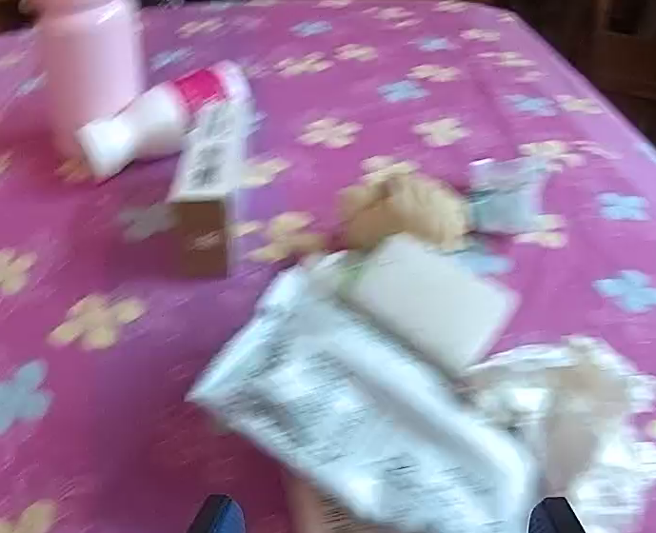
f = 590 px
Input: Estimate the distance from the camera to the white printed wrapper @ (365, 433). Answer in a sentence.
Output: Its depth is about 184 millimetres.
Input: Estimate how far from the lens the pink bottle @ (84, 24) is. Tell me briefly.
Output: 322 millimetres from the camera.
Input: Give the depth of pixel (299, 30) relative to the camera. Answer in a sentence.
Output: It's roughly 585 millimetres from the lens.
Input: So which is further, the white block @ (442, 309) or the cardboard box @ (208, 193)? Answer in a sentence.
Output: The cardboard box, it's more distant.
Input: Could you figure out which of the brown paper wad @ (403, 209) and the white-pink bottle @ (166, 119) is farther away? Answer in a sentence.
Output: The white-pink bottle is farther.
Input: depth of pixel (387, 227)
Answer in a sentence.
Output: The depth is 277 millimetres.
